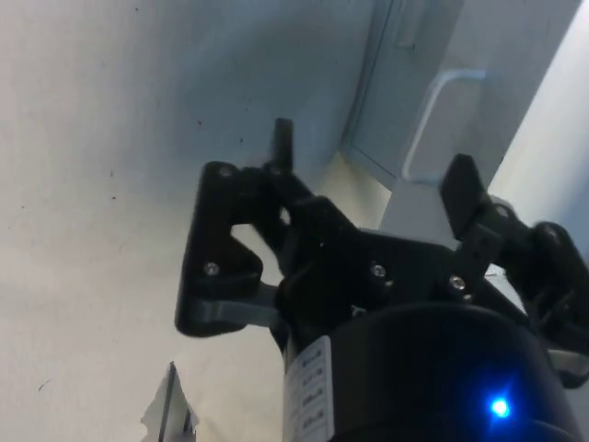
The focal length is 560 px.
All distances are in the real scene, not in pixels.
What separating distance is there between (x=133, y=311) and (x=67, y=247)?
0.130m

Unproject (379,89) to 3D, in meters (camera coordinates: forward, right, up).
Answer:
(0.554, 0.082, 0.139)

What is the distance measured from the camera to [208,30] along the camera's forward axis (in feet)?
1.432

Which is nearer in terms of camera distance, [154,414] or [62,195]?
[62,195]

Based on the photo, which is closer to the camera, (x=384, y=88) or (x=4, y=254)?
(x=4, y=254)

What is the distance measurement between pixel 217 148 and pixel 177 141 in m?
0.045

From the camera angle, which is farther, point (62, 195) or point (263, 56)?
point (263, 56)

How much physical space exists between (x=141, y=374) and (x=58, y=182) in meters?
0.305

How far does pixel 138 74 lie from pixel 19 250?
170 mm

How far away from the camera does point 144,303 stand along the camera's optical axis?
0.588 m

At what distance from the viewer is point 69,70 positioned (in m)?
0.388

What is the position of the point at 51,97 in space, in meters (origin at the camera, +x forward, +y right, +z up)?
(0.391, -0.169, 0.093)

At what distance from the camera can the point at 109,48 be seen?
396 millimetres

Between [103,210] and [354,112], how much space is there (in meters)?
0.271

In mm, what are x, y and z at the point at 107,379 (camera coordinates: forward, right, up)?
(627, -210, -166)

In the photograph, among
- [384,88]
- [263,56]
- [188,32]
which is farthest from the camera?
[384,88]

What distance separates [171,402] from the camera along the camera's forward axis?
2.429 ft

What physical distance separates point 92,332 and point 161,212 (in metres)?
0.149

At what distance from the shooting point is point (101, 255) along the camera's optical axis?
0.509 m

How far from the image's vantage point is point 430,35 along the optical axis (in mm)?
495

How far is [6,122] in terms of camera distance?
1.252 feet

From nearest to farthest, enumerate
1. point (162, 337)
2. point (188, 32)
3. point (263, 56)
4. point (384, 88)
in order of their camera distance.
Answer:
1. point (188, 32)
2. point (263, 56)
3. point (384, 88)
4. point (162, 337)

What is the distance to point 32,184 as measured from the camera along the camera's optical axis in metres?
0.423
